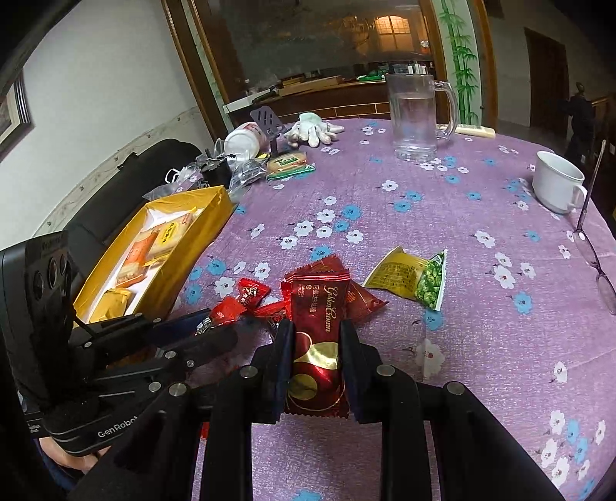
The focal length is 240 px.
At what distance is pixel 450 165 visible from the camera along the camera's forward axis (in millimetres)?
313

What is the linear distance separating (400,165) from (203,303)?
339 millimetres

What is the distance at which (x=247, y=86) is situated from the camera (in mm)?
1209

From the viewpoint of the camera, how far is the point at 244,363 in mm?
172

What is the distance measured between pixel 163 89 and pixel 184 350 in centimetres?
193.4

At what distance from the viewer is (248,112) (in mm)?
1156

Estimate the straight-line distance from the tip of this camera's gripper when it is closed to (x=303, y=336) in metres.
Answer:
0.017

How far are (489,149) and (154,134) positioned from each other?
1.815m

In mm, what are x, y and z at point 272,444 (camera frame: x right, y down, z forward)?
(-28, 120, 123)

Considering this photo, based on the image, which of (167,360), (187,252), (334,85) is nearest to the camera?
(167,360)

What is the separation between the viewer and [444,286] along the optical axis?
178mm

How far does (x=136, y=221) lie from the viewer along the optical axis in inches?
14.38

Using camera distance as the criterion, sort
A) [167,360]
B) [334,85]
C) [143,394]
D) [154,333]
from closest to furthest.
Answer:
[143,394], [167,360], [154,333], [334,85]

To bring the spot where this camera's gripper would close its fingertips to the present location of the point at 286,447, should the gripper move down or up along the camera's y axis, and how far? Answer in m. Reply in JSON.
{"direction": "down", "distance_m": 0.082}

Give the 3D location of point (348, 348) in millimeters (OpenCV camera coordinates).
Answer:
(14, 35, 94)

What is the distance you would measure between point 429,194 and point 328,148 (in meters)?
0.250

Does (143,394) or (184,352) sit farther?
(184,352)

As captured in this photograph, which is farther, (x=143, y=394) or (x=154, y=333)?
(x=154, y=333)

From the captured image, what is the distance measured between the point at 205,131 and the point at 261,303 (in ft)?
6.304

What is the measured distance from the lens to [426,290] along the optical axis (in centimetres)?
16.2

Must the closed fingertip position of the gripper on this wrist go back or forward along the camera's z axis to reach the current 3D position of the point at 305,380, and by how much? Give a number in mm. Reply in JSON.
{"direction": "back", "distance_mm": 27}

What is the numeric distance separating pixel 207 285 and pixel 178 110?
183.0 centimetres

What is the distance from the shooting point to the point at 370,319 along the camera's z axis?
0.578 ft

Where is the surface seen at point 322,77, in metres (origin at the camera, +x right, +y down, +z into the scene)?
(0.043, -1.066, 1.039)

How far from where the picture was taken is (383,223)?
0.816 feet

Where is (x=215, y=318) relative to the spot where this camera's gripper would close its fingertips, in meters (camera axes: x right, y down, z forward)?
(-0.071, 0.001, 0.026)

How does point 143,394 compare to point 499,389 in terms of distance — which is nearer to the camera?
point 143,394
